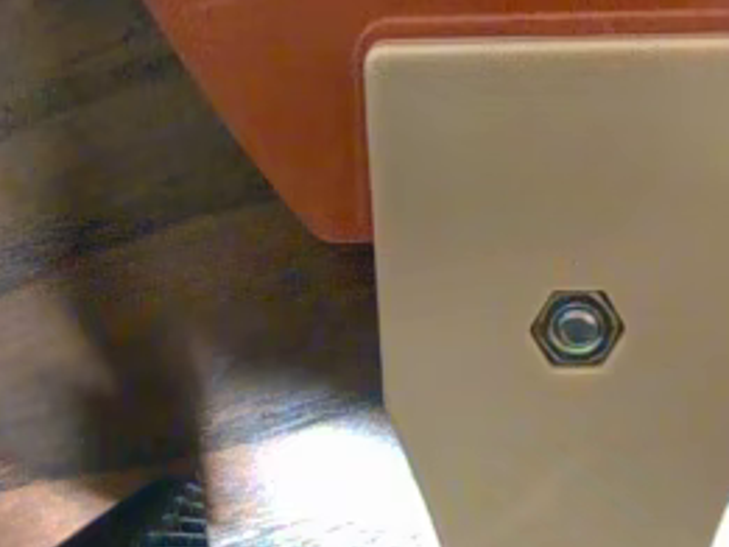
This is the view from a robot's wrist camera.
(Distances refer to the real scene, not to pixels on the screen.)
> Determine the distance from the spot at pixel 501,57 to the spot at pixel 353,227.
Just about 21mm.
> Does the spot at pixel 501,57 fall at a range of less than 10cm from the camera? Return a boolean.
true
